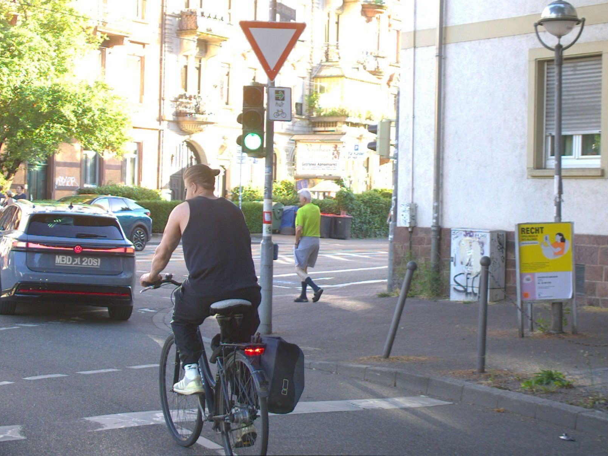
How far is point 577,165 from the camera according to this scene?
58.9 feet

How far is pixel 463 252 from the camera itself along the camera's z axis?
19081 millimetres

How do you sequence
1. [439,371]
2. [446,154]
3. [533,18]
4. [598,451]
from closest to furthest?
[598,451] < [439,371] < [533,18] < [446,154]

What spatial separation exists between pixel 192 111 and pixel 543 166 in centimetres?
4068

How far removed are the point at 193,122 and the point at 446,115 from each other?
3888 centimetres

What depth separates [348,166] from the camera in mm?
59628

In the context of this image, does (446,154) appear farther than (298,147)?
No

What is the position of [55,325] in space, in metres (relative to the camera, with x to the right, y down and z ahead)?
(-3.13, 1.22, 16.34)

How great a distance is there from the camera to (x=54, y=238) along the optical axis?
16.5 metres

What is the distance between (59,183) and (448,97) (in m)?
33.9

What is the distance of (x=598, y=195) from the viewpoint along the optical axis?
17537 mm

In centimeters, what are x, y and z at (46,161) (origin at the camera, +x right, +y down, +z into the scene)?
(-845, -218, 4267)

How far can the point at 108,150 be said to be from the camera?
157ft

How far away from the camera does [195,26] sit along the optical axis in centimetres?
5772

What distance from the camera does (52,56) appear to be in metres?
43.3

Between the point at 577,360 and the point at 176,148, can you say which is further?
the point at 176,148

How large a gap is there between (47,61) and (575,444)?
36447mm

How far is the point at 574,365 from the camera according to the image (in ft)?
38.9

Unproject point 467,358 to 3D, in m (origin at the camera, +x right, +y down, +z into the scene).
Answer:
(1.61, 1.28, 12.89)

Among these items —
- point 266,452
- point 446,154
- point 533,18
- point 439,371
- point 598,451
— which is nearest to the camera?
point 266,452

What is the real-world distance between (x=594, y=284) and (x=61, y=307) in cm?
717

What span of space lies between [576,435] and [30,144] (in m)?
35.7

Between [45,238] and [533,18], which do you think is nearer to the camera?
[45,238]
